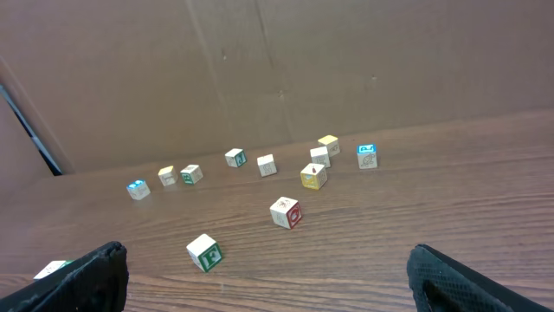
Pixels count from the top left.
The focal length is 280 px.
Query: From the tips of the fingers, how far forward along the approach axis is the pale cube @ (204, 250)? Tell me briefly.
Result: Roughly 19.5 cm ahead of the tips.
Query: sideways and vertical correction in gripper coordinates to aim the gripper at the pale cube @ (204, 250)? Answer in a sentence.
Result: It's 8.8 cm to the left and 18.2 cm down in the gripper's frame.
